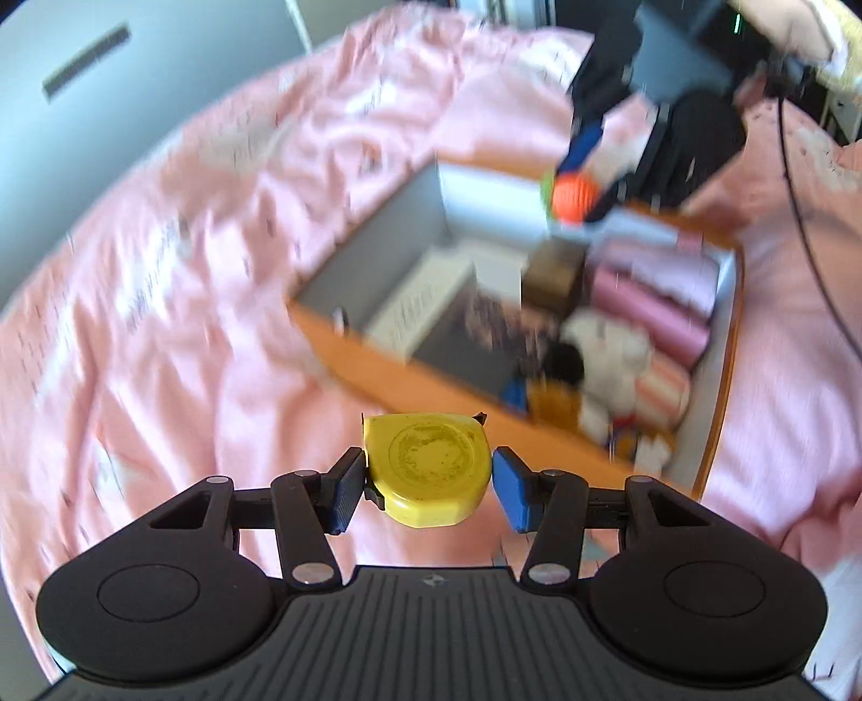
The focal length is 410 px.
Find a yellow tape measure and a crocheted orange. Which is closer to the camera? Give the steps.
Yellow tape measure: at (428, 467), depth ~ 14.1 cm
Crocheted orange: at (573, 197), depth ~ 25.7 cm
Depths: 14.1 < 25.7
Answer: yellow tape measure
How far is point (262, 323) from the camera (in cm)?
35.4
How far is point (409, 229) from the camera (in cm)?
37.1
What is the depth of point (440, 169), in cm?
36.4
